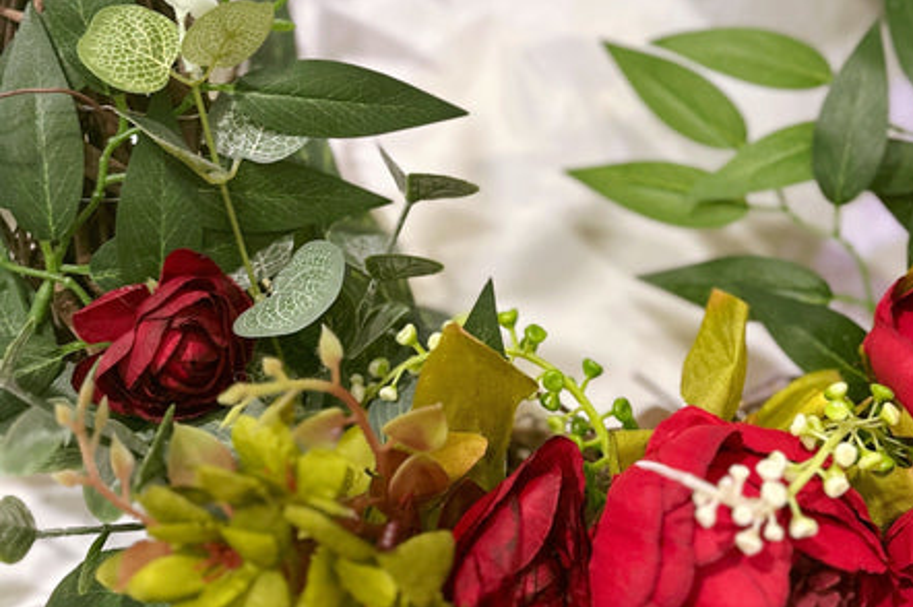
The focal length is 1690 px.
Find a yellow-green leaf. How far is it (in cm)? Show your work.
Position in the image: (474, 395)
Edge pixels: (445, 327), (502, 477)
Size in the image = sqrt((502 - 445)^2 + (477 - 327)^2) = 160 px
True size ≈ 4.3 cm
Depth = focal length * true size / size in the image = 1690 * 4.3 / 160 = 45.4 cm
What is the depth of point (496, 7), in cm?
61.7
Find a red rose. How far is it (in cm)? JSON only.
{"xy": [721, 583], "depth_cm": 41.4}
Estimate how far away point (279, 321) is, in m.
0.446
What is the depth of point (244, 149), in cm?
46.6
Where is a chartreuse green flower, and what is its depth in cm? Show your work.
Position in the image: (288, 544)
Edge pixels: (114, 556), (449, 552)
Size in the image = sqrt((449 - 114)^2 + (556 - 552)^2) = 335 px
True size ≈ 7.9 cm
Depth = focal length * true size / size in the image = 1690 * 7.9 / 335 = 39.9 cm
